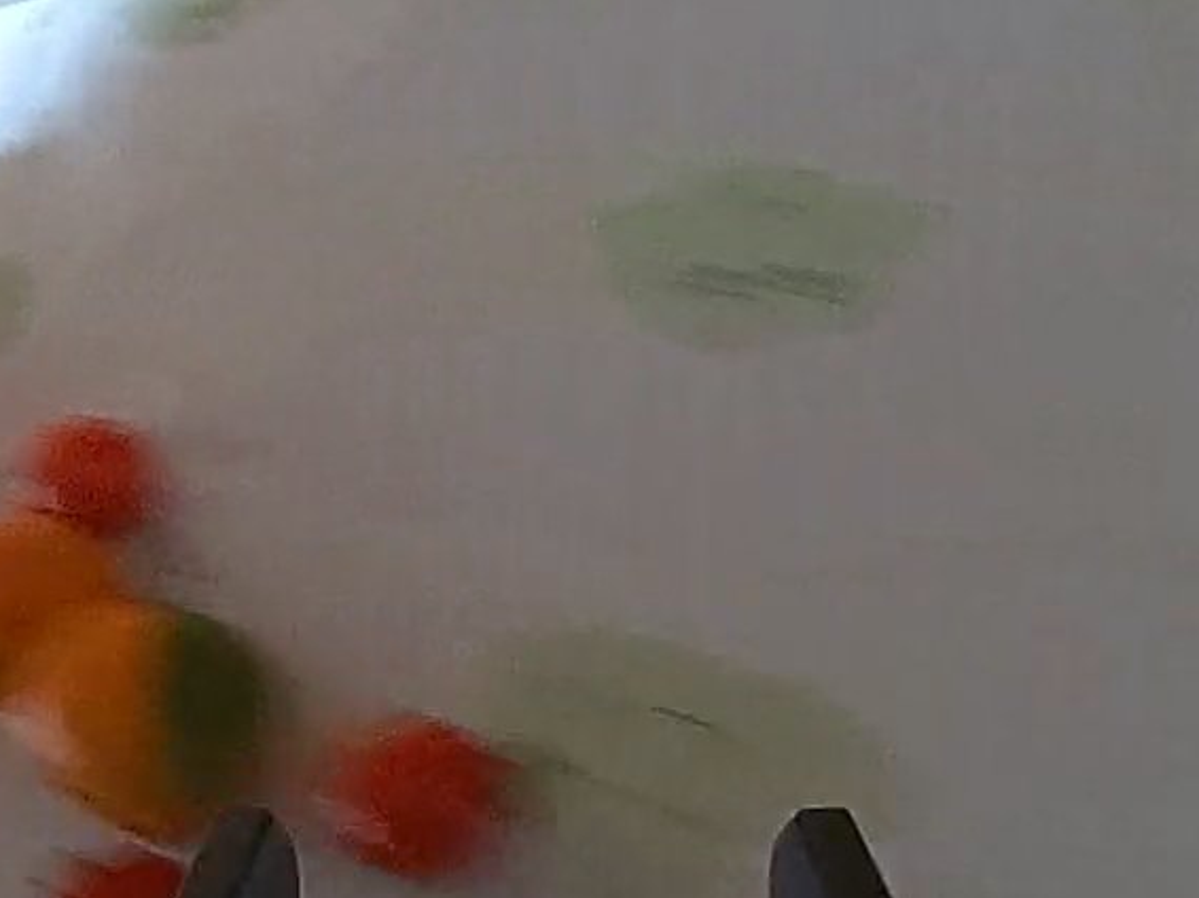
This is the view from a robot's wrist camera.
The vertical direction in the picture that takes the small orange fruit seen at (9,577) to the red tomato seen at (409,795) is down.
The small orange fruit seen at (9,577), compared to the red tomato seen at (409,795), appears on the left side in the image.
